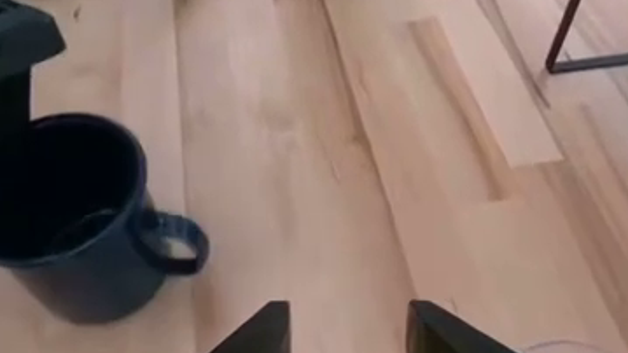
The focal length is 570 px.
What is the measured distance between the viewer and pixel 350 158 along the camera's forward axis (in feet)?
1.384

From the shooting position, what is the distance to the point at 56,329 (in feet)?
1.121

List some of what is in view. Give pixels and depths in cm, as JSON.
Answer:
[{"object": "dark navy mug", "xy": [72, 212], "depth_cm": 36.8}]

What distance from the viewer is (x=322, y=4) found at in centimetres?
53.8

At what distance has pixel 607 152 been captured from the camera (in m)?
0.420

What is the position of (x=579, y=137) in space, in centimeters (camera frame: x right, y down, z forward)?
(19.9, -2.9, 43.0)

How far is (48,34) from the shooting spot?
24.0cm

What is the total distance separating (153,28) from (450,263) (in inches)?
13.36

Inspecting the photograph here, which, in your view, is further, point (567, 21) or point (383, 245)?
point (567, 21)

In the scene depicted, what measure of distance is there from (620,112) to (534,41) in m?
0.098

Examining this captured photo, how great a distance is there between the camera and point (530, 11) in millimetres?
524

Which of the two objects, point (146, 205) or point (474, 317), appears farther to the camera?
point (474, 317)

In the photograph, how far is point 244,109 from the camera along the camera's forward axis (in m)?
0.456

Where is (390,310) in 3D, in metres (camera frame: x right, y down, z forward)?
(0.047, 0.083, 0.346)

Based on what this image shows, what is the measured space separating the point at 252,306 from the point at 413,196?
0.447 ft

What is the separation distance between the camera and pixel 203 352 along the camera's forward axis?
13.03 inches

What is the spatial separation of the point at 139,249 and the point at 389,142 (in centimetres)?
20.7

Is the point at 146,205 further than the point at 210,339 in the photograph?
No
